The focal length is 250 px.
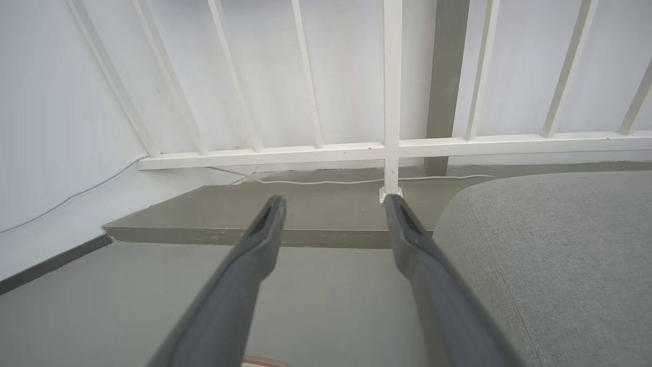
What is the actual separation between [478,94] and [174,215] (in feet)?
3.287

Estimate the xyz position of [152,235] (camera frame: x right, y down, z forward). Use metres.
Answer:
(-0.603, 0.185, 0.858)

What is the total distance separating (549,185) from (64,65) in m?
1.143

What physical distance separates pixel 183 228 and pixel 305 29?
700 mm

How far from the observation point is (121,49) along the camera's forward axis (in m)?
0.718

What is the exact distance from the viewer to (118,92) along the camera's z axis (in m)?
0.725

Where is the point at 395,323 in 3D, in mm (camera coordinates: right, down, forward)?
(153, 310, 542)

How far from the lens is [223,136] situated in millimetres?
1017

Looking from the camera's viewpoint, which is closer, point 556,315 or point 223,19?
point 556,315

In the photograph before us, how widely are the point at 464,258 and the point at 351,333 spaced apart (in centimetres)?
33.4

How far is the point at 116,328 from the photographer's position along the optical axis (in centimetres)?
62.1

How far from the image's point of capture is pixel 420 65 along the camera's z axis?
810mm

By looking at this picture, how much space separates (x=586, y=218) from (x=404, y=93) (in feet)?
2.250

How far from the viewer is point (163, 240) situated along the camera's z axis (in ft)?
2.827

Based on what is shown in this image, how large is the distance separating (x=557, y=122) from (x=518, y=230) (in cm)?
49.6

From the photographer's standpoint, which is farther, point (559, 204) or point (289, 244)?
point (289, 244)

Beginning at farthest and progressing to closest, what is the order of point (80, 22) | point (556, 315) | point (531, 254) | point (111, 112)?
1. point (111, 112)
2. point (80, 22)
3. point (531, 254)
4. point (556, 315)

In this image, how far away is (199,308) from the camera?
61mm

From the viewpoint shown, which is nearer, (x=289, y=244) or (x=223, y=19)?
(x=223, y=19)

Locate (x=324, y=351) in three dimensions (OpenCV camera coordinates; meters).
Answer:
(-0.001, 0.355, 0.516)

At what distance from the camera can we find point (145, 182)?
0.906m

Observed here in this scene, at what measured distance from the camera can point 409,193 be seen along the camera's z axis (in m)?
0.806

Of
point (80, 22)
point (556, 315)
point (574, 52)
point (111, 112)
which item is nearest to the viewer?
point (556, 315)
